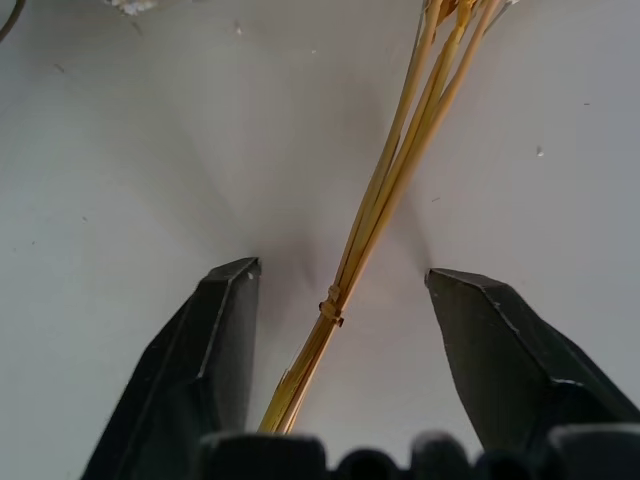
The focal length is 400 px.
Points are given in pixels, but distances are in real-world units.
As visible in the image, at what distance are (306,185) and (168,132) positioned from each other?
1.57 inches

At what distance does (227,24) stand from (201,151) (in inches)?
1.34

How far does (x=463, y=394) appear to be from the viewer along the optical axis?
0.279 ft

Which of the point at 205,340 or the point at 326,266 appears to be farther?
the point at 326,266

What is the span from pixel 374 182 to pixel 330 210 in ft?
0.048

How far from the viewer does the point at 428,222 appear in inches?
4.24

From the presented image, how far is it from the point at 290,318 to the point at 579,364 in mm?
67

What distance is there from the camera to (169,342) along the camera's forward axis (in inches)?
2.57

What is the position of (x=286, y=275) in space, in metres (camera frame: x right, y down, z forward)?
(-0.008, 0.010, 0.109)

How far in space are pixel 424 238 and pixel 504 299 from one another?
0.036 metres

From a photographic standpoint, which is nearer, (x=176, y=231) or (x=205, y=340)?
(x=205, y=340)

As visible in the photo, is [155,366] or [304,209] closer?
[155,366]

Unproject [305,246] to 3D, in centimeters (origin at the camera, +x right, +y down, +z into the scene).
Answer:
(-0.3, 0.2, 10.8)

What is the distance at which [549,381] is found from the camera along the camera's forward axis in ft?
0.201

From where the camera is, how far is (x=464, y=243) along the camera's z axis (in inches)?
4.26

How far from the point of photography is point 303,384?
0.101m

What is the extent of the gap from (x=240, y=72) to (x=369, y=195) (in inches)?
1.87

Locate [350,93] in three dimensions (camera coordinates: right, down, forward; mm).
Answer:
(10, -39, 105)

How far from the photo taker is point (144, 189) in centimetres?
10.7

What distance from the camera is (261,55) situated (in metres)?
0.104

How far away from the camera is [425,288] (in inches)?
4.28
